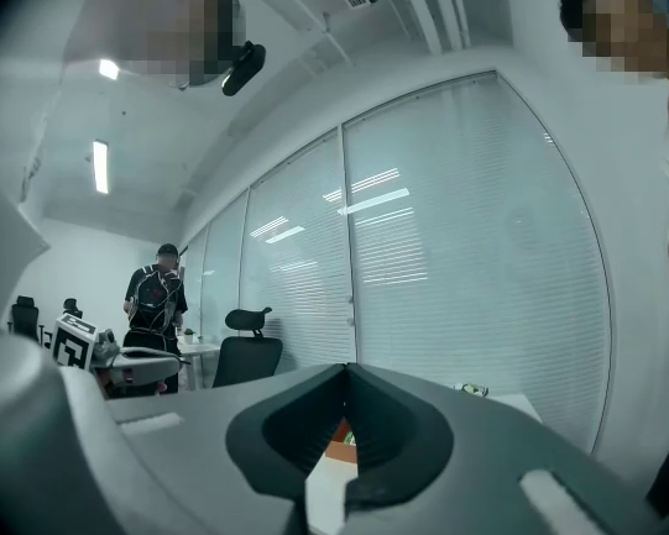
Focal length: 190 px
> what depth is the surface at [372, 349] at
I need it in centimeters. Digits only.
77.9
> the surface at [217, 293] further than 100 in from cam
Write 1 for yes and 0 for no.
0
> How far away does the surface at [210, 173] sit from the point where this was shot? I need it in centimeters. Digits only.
245.9
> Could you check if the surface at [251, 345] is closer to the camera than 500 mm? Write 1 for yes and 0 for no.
0
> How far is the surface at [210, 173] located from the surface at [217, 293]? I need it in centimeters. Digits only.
197.0
